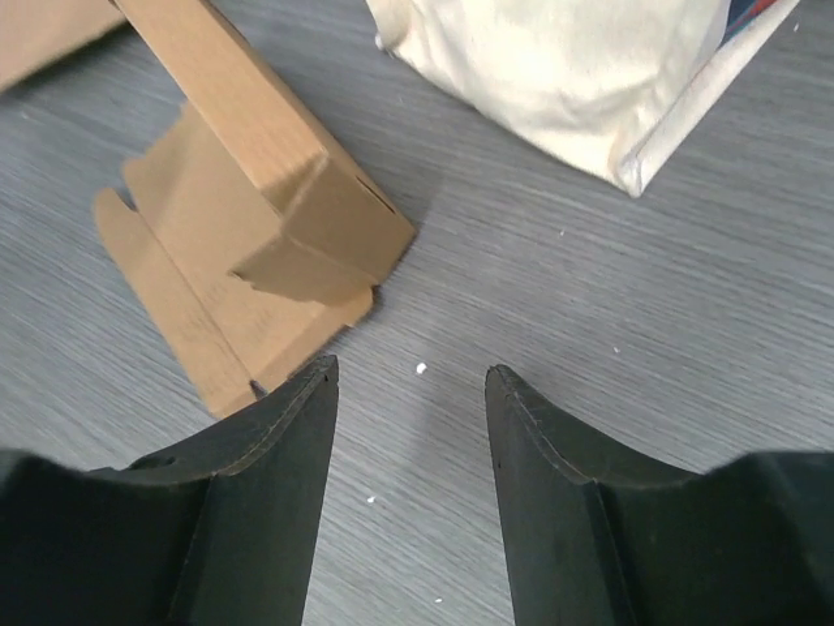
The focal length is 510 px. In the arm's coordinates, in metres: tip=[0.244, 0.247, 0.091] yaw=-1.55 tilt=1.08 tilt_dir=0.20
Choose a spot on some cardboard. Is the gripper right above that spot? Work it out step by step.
Cardboard: pixel (300, 261)
Where the gripper would land: (466, 384)
Error right in the image ≈ -0.045 m
Error up in the image ≈ 0.041 m
Image right, in the arm's axes = (cos(yaw), sin(yaw)) = (cos(-1.55), sin(-1.55)) = (0.021, -1.000)
Image up, in the arm's axes = (-sin(yaw), cos(yaw)) = (1.000, 0.021)
Move = error right · image right + error up · image up = -0.045 · (0.021, -1.000) + 0.041 · (1.000, 0.021) = (0.040, 0.046) m
New position = tip + move = (0.244, 0.247) + (0.040, 0.046) = (0.284, 0.293) m
Distance to move = √(0.040² + 0.046²) = 0.061 m
Lined up (within 0.02 m)? 0.061 ≥ 0.02, so no
